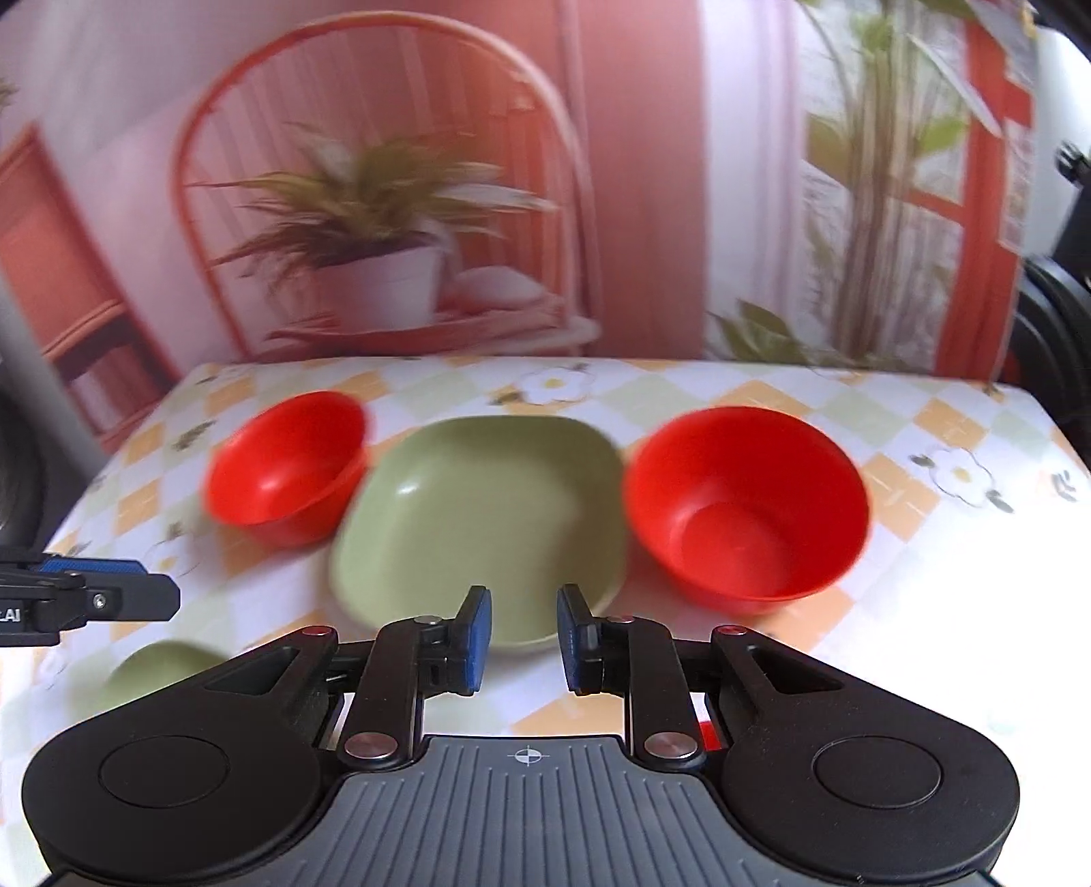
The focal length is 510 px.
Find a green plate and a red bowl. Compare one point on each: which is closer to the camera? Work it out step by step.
Green plate: at (509, 506), depth ≈ 29.7 cm
Red bowl: at (286, 475), depth ≈ 33.9 cm
Depths: 29.7 < 33.9
Answer: green plate
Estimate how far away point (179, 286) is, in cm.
47.3
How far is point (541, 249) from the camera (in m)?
0.46
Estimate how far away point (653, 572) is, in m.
0.26
